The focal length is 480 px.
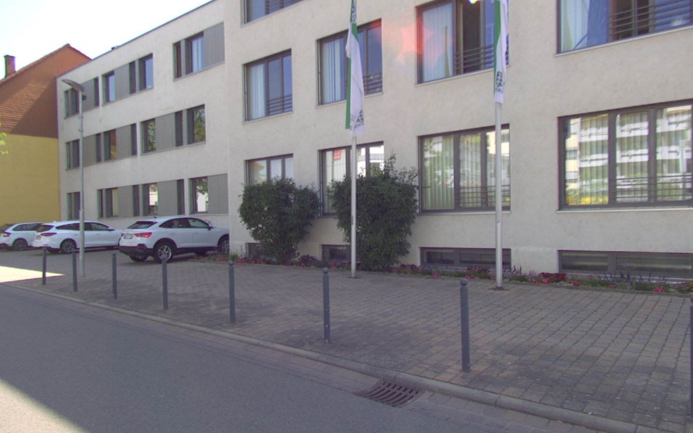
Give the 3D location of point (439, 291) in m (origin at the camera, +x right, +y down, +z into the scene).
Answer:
(1.76, 1.38, 9.21)

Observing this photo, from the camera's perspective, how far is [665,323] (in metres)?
6.48

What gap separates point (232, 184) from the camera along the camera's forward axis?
55.3ft

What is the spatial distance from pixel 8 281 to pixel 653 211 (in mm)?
15436

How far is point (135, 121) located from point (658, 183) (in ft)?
78.7

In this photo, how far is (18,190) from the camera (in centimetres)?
2954

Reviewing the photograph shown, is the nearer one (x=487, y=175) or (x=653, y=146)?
(x=653, y=146)

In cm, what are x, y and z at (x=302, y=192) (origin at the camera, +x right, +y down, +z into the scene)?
(-121, -63, 1324)

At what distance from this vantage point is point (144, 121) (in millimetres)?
24943

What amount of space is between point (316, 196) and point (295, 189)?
28.3 inches

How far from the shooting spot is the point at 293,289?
33.0ft

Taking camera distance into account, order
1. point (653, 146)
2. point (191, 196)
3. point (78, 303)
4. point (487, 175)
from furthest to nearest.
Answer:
point (191, 196) > point (487, 175) > point (653, 146) > point (78, 303)

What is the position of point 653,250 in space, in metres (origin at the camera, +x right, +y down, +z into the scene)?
(5.86, 0.63, 9.51)

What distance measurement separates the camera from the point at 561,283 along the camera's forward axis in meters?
9.36

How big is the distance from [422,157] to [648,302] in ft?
20.5

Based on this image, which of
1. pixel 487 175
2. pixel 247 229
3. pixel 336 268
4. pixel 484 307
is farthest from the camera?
pixel 247 229

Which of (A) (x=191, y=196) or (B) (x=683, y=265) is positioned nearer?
(B) (x=683, y=265)

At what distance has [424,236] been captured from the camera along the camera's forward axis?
12343 millimetres

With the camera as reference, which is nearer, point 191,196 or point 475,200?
point 475,200

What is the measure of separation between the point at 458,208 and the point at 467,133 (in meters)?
1.79

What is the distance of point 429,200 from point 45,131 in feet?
94.9

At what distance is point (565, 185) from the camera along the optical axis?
416 inches

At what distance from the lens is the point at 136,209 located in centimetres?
2603
